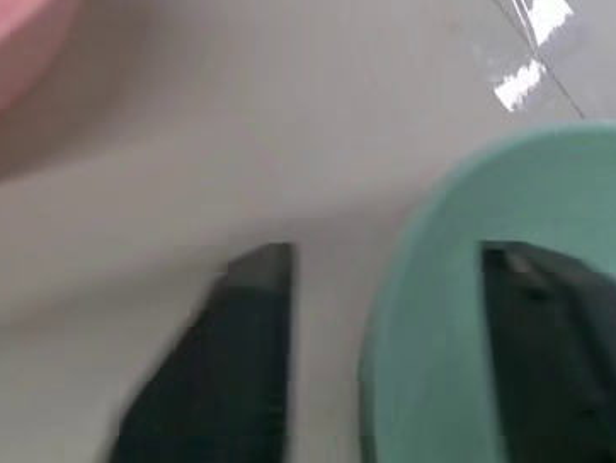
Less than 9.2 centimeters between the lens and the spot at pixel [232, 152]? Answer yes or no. No
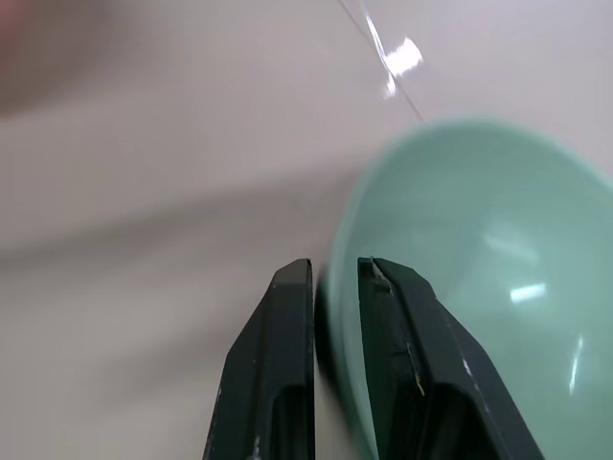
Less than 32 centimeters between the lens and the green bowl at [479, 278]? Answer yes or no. Yes
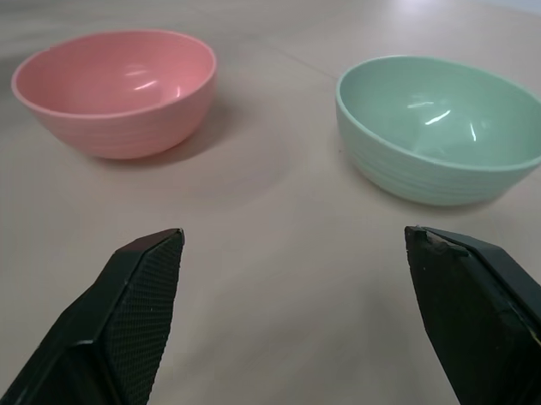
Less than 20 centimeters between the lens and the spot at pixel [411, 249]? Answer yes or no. Yes
